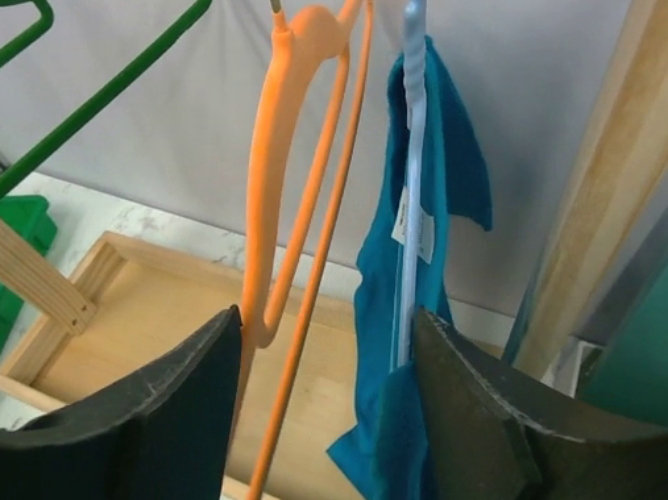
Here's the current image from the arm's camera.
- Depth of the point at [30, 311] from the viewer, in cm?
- 71.5 cm
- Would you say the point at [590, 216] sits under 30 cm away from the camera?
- yes
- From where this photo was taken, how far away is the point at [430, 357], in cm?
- 12.5 cm
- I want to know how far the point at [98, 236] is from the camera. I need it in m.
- 0.782 m
